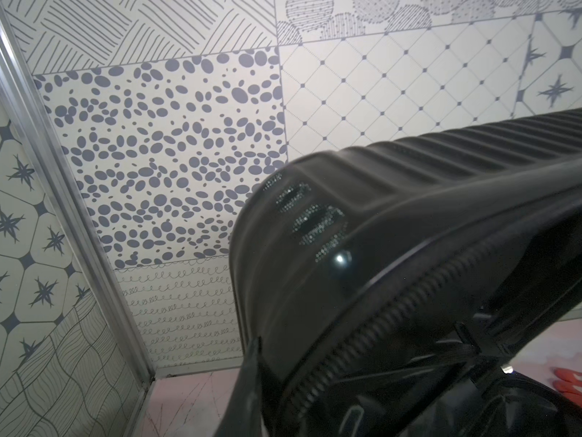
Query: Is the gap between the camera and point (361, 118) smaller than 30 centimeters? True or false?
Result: False.
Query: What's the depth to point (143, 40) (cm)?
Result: 35.8 centimeters.
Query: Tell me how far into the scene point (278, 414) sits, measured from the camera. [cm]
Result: 6.5 centimeters.
